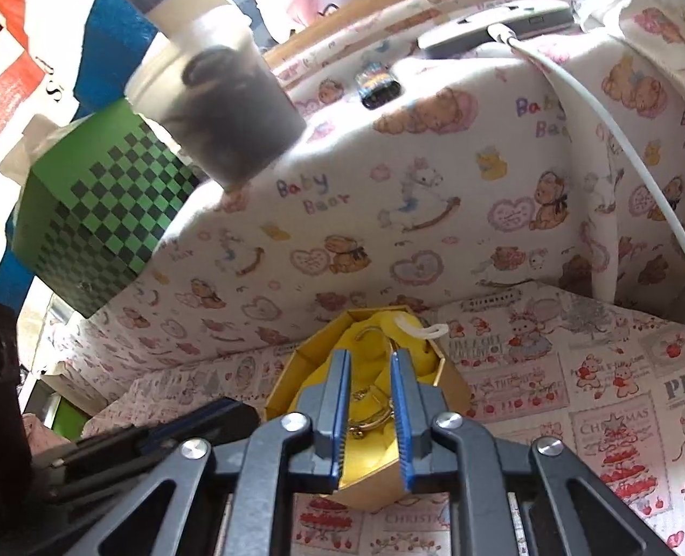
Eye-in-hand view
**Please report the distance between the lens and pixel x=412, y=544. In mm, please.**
128

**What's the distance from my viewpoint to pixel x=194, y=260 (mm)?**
238

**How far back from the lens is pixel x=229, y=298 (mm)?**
264

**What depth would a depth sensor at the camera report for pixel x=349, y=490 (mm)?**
132

